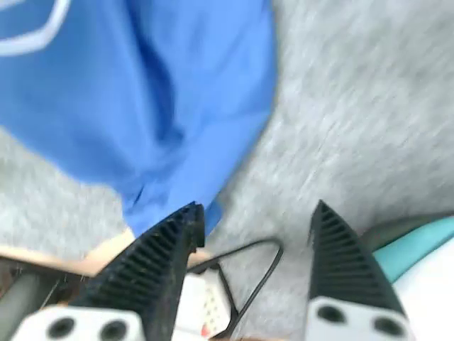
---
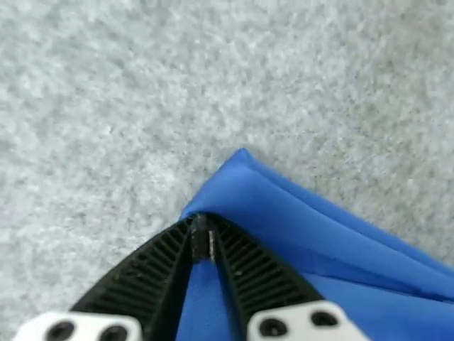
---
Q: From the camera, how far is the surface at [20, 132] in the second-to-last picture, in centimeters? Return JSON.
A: {"answer_cm": 21.6}
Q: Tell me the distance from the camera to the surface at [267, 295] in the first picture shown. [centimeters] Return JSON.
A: {"answer_cm": 28.1}
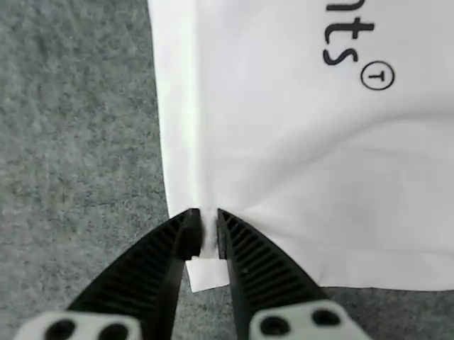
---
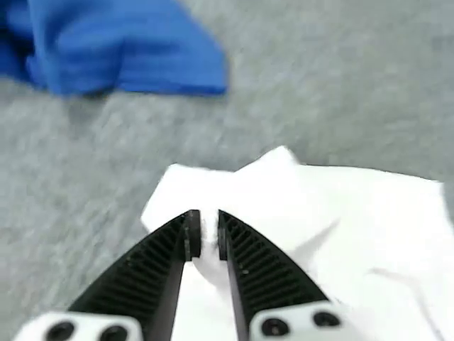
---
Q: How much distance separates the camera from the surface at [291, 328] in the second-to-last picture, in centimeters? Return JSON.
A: {"answer_cm": 7.2}
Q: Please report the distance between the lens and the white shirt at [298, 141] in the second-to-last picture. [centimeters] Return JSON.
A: {"answer_cm": 13.2}
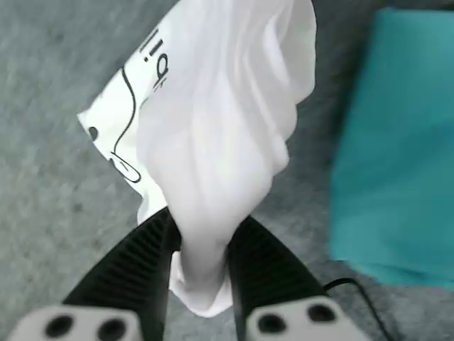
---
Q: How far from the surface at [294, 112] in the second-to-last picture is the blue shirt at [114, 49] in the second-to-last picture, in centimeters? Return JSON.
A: {"answer_cm": 12.4}
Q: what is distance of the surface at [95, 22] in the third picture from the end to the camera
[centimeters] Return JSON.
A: {"answer_cm": 12.9}
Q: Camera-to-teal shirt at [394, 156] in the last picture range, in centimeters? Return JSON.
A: {"answer_cm": 17.3}
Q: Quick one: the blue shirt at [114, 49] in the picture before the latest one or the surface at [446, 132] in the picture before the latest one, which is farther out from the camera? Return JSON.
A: {"answer": "surface at [446, 132] in the picture before the latest one"}
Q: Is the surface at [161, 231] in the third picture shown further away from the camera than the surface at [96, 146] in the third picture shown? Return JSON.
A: {"answer": false}
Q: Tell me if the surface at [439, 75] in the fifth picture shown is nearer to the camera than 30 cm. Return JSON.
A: {"answer": true}
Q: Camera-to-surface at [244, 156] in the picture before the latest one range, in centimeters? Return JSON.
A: {"answer_cm": 21.7}
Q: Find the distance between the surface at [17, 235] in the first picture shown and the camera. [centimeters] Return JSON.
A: {"answer_cm": 26.8}
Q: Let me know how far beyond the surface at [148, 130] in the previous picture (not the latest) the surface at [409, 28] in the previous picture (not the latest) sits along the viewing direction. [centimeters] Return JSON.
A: {"answer_cm": 3.4}
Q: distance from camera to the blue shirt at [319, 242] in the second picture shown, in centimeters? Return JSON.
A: {"answer_cm": 14.3}
